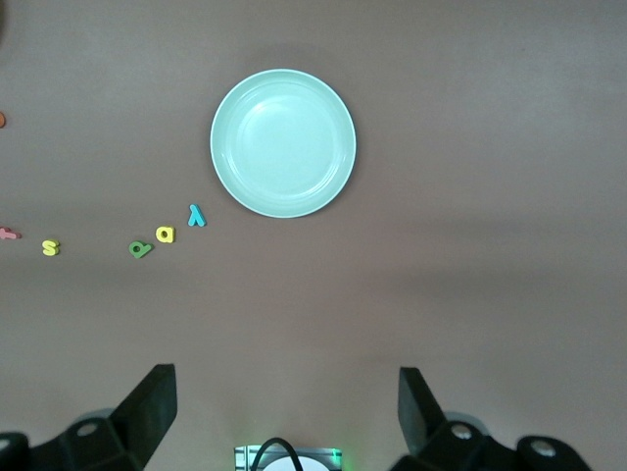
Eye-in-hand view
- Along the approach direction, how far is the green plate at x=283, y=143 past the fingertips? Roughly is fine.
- Around 15 inches
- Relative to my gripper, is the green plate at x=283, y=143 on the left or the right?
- Left
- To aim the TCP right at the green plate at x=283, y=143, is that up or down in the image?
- Up
